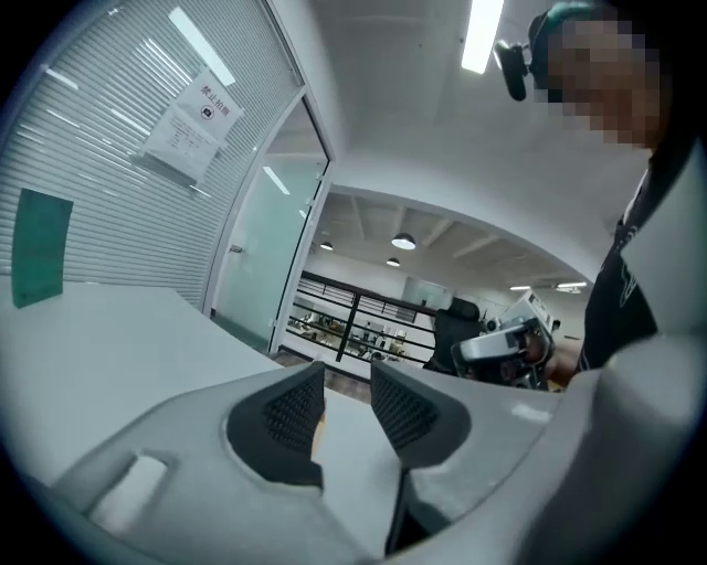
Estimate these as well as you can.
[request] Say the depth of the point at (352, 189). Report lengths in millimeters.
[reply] Around 1941 millimeters.
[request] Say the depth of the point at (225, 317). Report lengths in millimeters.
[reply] Around 1791 millimeters.
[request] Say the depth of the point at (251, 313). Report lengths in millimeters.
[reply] Around 1751 millimeters.
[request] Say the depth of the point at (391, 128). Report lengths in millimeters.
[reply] Around 1903 millimeters.
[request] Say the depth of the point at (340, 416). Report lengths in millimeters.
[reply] Around 289 millimeters.
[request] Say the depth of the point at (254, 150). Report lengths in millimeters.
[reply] Around 791 millimeters.
